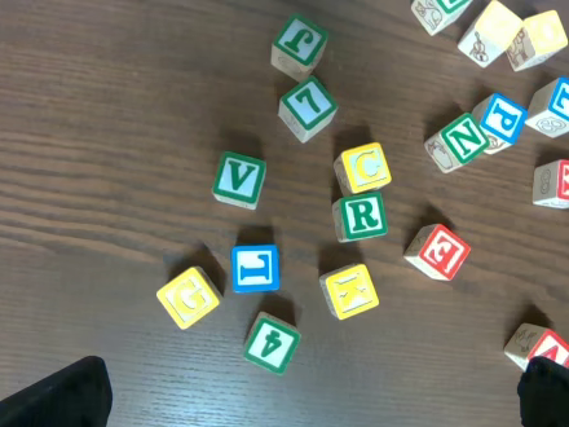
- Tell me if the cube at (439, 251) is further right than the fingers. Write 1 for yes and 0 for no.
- 1
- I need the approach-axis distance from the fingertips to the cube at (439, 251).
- About 0.188m
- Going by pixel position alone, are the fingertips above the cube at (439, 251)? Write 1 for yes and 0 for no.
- 0
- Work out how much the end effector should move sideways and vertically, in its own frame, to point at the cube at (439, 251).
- Right 0.089m, down 0.068m
